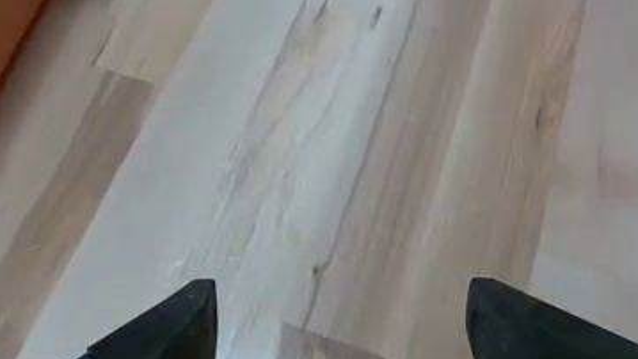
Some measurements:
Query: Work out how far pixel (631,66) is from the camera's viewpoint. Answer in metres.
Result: 0.272 metres
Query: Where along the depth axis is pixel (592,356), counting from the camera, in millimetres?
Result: 74 millimetres
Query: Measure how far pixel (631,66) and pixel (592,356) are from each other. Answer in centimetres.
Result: 23.7 centimetres
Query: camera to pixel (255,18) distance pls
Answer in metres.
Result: 0.284 metres
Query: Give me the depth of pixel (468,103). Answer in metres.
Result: 0.262 metres
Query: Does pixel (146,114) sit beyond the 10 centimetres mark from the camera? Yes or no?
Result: yes
